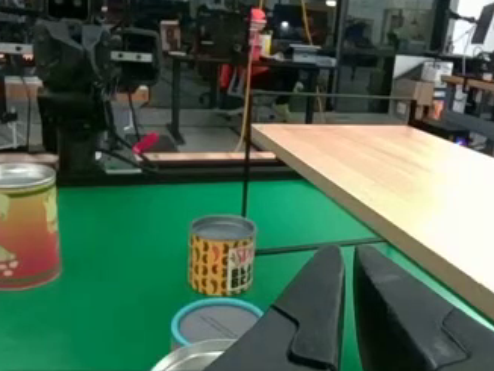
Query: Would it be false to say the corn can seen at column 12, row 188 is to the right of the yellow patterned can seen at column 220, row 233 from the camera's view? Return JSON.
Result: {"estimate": "yes"}
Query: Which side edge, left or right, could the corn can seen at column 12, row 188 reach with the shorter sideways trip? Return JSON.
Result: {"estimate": "left"}
